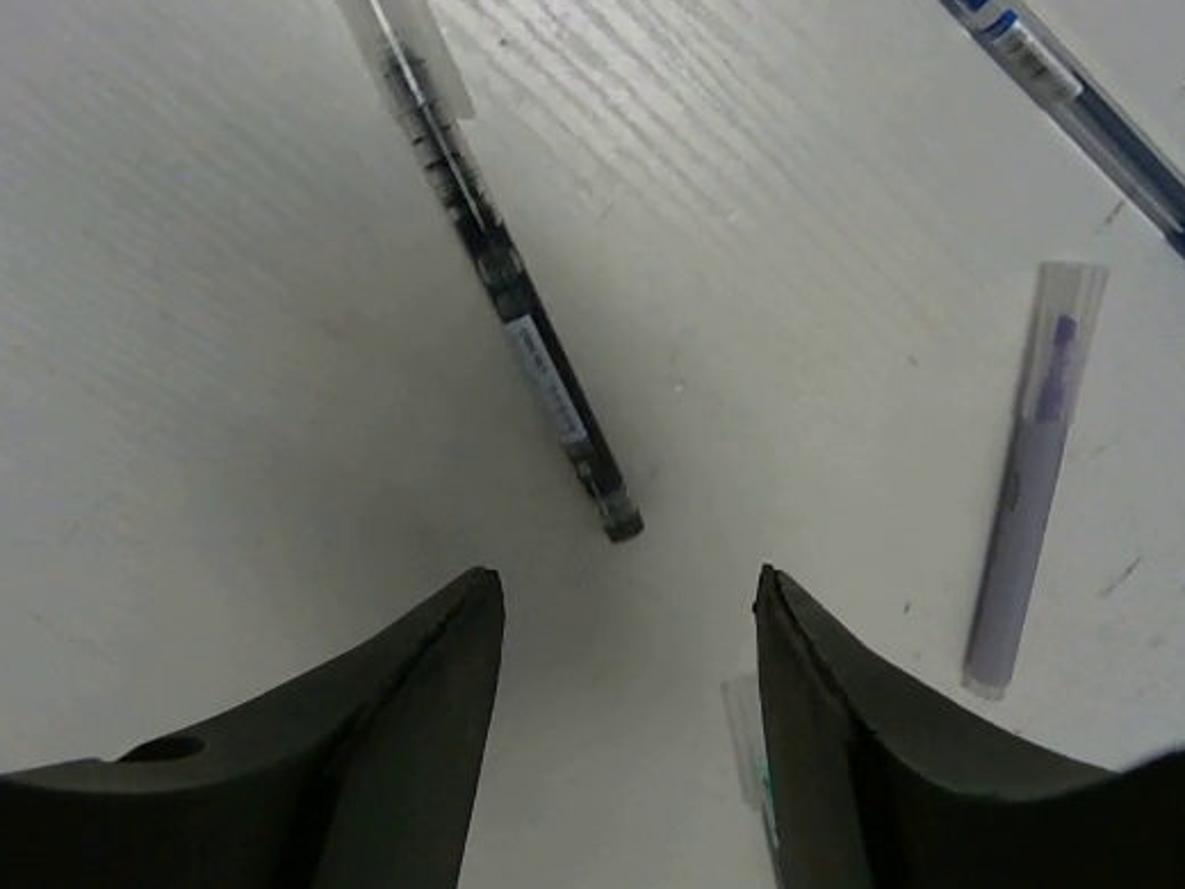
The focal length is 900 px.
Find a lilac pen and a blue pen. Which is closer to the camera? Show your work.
Lilac pen: pixel (1026, 479), depth ≈ 22.5 cm
Blue pen: pixel (1145, 160), depth ≈ 20.4 cm
Comparison: 20.4 < 22.5
Closer: blue pen
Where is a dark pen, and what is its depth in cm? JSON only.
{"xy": [484, 251], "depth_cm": 18.4}
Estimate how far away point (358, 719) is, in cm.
8.5
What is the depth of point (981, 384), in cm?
22.0
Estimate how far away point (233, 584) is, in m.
0.203
